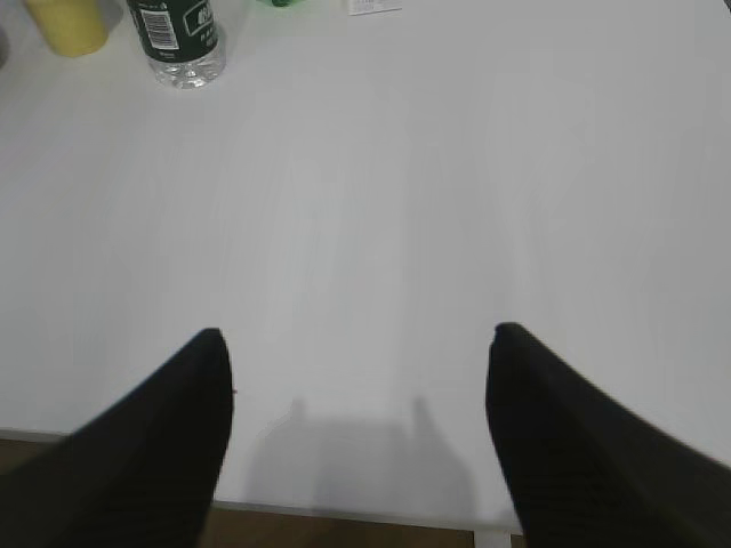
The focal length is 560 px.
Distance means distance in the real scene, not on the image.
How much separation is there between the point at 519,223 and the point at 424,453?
147 millimetres

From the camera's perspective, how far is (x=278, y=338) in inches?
11.88

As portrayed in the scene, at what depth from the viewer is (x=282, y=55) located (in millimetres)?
433

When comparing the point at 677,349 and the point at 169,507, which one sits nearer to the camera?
the point at 169,507

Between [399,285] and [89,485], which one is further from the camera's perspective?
[399,285]

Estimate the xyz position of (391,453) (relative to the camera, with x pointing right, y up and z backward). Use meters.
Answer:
(0.011, -0.095, -0.266)

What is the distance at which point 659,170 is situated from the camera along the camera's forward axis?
35.1cm

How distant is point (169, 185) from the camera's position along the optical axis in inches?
14.37

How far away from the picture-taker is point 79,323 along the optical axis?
313 millimetres

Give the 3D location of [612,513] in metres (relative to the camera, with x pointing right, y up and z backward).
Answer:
(0.029, -0.031, -0.066)

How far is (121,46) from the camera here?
44.8 cm

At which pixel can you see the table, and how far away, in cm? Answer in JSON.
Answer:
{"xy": [377, 207], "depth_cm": 34.7}

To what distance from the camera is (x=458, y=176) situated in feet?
1.173

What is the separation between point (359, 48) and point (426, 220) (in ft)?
0.563

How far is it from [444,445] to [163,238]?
0.204 m

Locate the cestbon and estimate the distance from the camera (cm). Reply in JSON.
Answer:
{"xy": [181, 39], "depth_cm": 37.7}

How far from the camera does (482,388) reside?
0.282 metres

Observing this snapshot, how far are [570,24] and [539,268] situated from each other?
8.90 inches

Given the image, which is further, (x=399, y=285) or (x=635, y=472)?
(x=399, y=285)
